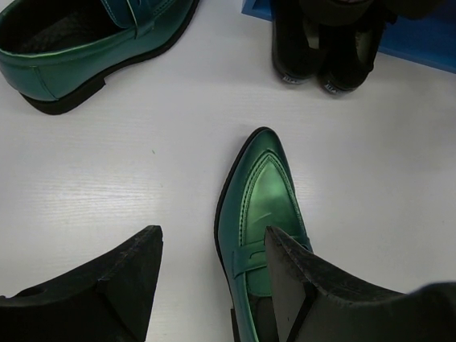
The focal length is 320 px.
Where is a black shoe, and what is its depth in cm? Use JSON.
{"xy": [300, 50], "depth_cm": 37.2}
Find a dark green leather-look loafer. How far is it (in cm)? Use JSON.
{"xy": [47, 54], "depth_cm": 28.8}
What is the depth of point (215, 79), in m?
0.419
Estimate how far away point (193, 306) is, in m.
0.392
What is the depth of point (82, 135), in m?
0.381
